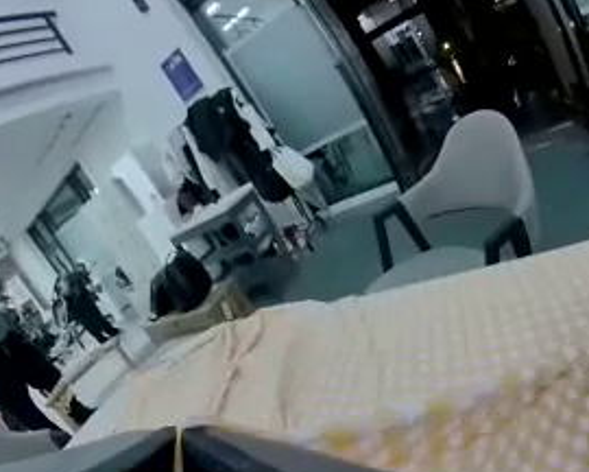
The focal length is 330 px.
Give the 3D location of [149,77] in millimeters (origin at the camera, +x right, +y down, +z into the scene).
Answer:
(-1309, -1582, 2841)

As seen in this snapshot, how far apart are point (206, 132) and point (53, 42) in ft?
6.91

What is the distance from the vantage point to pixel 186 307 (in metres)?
2.15

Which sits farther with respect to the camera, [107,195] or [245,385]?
[107,195]

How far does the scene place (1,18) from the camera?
82.90 inches

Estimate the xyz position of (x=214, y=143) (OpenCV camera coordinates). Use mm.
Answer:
(-621, -772, 2626)

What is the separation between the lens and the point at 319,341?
47.6 cm

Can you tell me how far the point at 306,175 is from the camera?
8.546 feet

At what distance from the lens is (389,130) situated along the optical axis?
244.1 centimetres

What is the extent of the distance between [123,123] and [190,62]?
1075mm

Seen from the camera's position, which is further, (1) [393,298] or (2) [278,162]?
(2) [278,162]

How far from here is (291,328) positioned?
527mm

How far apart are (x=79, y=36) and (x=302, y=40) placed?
7.642ft

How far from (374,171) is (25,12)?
398.9 cm

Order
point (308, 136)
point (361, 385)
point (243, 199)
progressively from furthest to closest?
point (308, 136) > point (243, 199) > point (361, 385)

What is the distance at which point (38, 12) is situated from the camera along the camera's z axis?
247.9 centimetres

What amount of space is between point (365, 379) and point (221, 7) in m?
3.35

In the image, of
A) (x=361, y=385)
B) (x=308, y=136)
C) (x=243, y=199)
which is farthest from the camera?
(x=308, y=136)

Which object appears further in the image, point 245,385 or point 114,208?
point 114,208

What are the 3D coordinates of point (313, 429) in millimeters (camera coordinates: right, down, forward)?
(31, 212, 342)

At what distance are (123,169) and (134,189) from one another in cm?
24.1

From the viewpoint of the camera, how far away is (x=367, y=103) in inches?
93.56

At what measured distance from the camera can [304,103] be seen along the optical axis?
3.00 m
